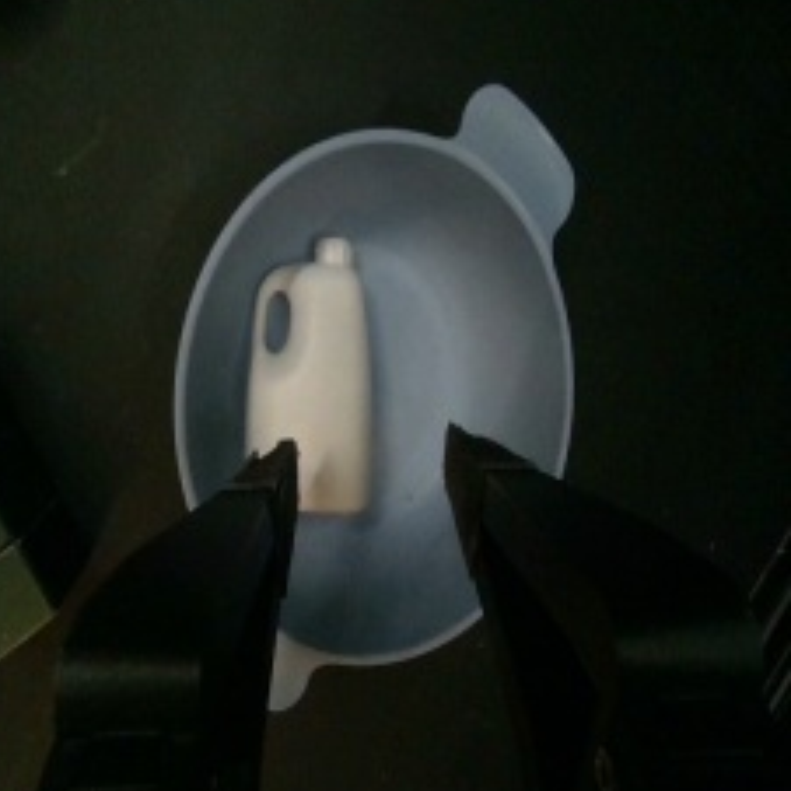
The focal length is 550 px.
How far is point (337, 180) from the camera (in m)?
0.165
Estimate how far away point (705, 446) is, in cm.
24.3
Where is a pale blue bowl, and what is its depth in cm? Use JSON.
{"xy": [383, 334], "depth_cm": 20.6}
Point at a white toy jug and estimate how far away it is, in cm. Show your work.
Position in the image: (316, 369)
Endpoints: (250, 376), (369, 376)
Size in pixels = 369 − 250 = 119 px
Real size ≈ 4.0 cm
Depth = focal length × real size / size in pixels = 550 × 4.0 / 119 = 18.5 cm
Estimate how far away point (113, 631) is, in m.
0.072
